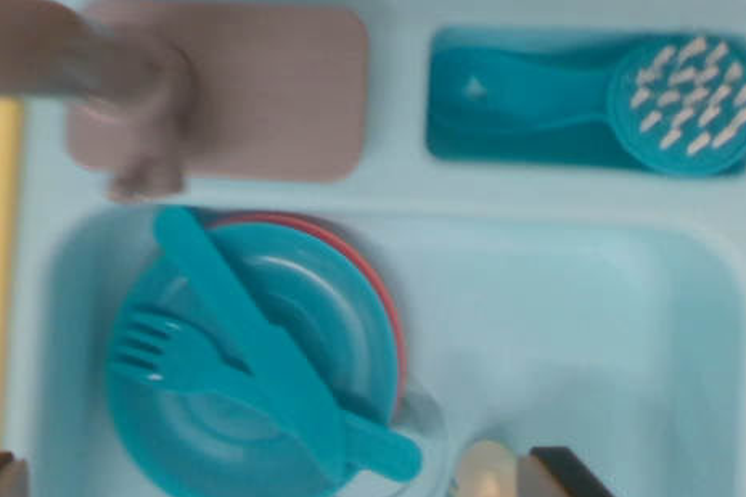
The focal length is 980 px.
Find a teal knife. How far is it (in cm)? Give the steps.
Position in the image: (306, 409)
Opposite edges: (162, 210), (345, 463)
Apparent size = √((345 − 162)² + (463 − 210)²) = 312 px
True size ≈ 10.2 cm
Distance = focal length × true size / apparent size = 980 × 10.2 / 312 = 32.0 cm
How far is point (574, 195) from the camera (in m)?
0.280
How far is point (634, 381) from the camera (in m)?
0.338
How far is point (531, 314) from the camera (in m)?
0.341
